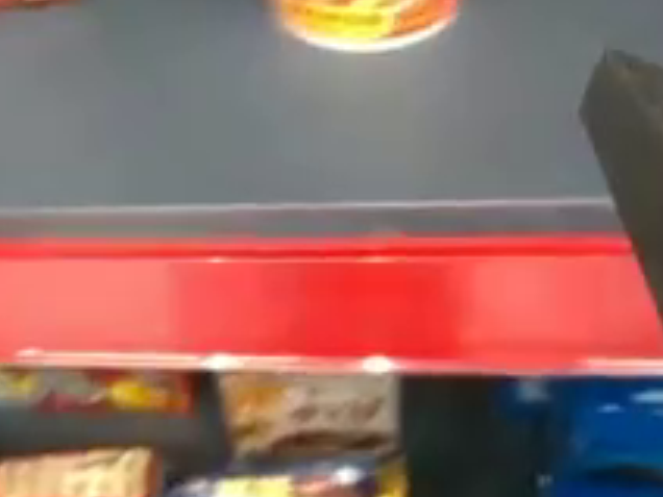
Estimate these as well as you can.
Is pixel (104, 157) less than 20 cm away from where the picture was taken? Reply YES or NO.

NO.

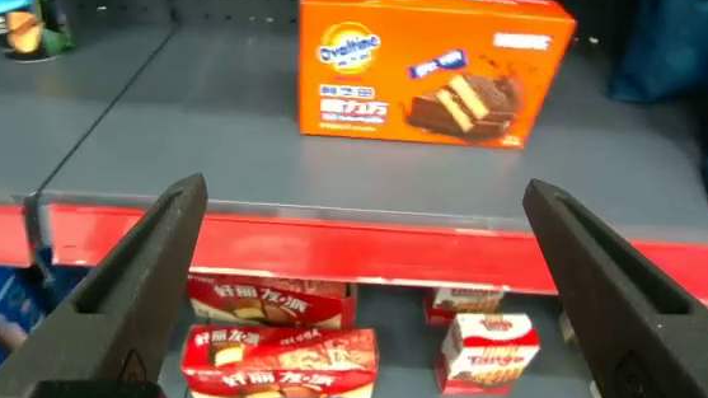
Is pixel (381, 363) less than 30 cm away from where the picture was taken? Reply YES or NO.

NO.

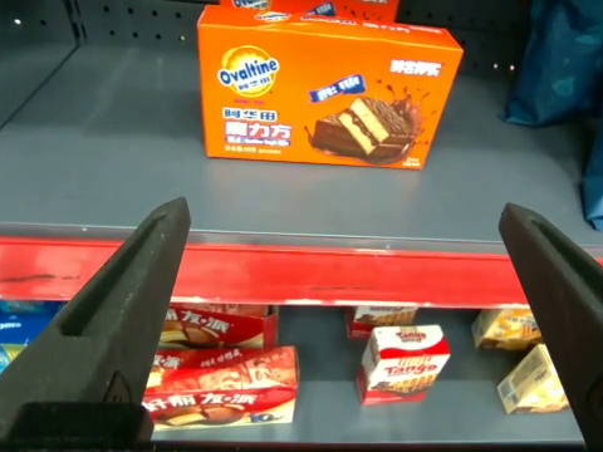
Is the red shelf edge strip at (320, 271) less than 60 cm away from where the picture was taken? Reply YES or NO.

YES.

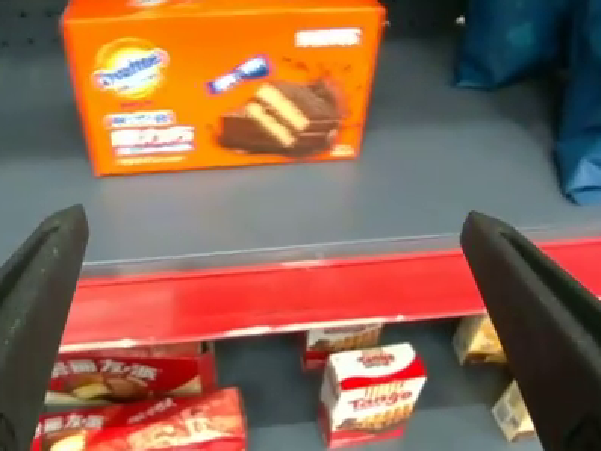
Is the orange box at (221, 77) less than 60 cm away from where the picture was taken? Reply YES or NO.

YES.

